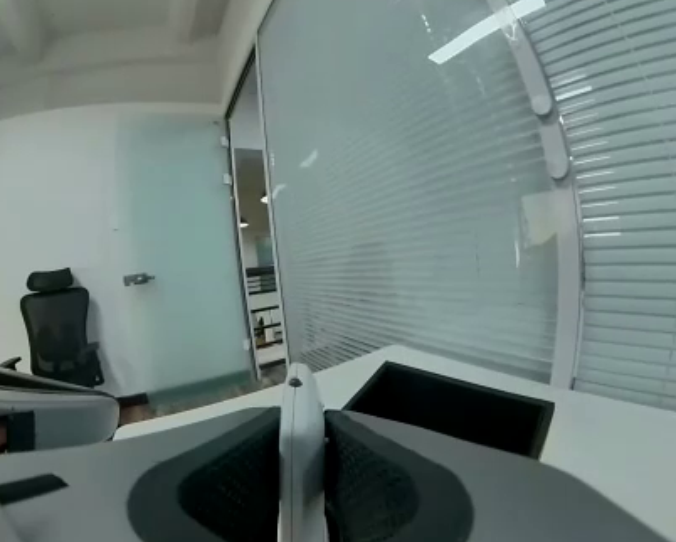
Question: How much extra distance from the camera does pixel (x=421, y=238) have compared with pixel (x=488, y=347)?
Options: 35.2 cm | 11.4 cm | 6.5 cm | 20.0 cm
Answer: 11.4 cm

Question: Is pixel (x=330, y=69) set back farther from the camera than pixel (x=128, y=206)?
Options: No | Yes
Answer: No

Question: How much is the distance from pixel (x=128, y=206) to pixel (x=296, y=95)?
Options: 162.4 cm | 90.9 cm
Answer: 162.4 cm

